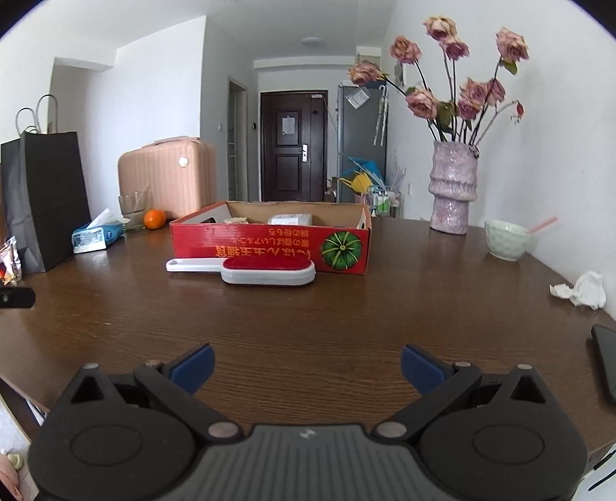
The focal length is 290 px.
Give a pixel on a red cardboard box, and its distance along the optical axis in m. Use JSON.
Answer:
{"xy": [269, 242], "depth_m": 0.414}

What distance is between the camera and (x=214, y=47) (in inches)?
92.18

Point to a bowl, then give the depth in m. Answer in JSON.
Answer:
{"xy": [504, 239], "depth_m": 0.471}

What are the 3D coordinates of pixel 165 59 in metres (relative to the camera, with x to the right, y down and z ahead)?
(-1.586, -2.414, 2.166)

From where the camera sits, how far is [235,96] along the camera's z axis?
340.4 centimetres

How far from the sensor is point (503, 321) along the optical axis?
290mm

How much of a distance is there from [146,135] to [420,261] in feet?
10.755

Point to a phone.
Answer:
(606, 362)

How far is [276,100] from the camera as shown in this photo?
4184mm

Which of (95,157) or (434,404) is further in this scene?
(95,157)

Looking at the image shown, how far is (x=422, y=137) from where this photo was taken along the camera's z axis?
5.057 feet

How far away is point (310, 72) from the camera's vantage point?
3.885 meters

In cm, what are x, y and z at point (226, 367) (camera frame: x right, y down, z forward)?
(-7.1, 7.6, 23.1)

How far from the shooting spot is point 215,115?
282.3 cm

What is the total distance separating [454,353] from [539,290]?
0.906 feet

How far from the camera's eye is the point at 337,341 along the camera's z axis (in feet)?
0.883

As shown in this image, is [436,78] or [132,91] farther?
[132,91]

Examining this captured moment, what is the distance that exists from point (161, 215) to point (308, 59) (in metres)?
4.372

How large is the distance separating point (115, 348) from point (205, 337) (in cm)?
10.0
